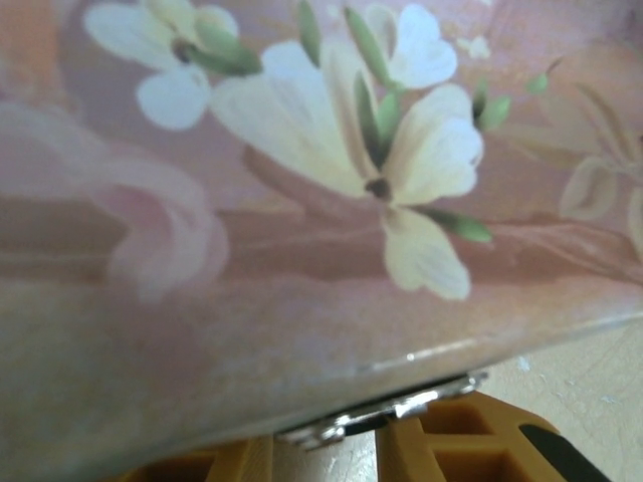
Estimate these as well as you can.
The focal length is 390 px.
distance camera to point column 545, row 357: 5.7 inches
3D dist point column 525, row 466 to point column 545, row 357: 4.3 inches
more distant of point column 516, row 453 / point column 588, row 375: point column 588, row 375
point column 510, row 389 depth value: 5.3 inches
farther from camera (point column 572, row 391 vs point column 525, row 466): point column 572, row 391
